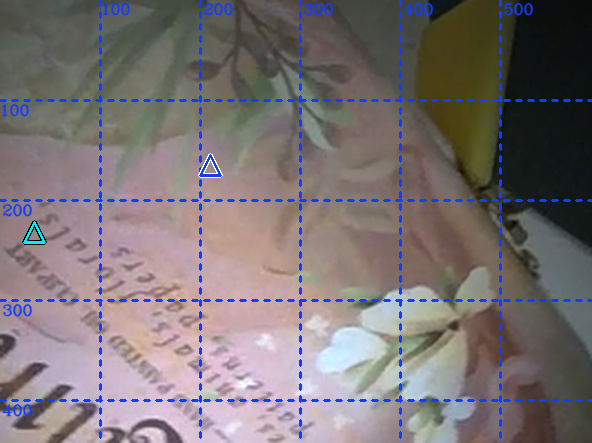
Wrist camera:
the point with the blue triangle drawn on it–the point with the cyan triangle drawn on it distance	0.03 m
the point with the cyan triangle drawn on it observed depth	0.13 m
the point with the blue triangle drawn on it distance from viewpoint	0.13 m
